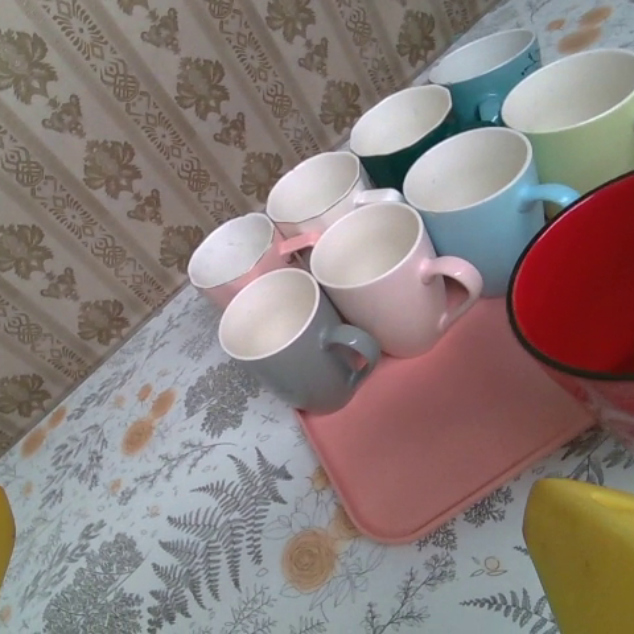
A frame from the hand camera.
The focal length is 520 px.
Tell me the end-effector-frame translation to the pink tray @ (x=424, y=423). right: 4.5 inches; down: 5.9 inches; forward: 8.7 inches
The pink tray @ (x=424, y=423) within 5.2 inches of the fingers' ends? no
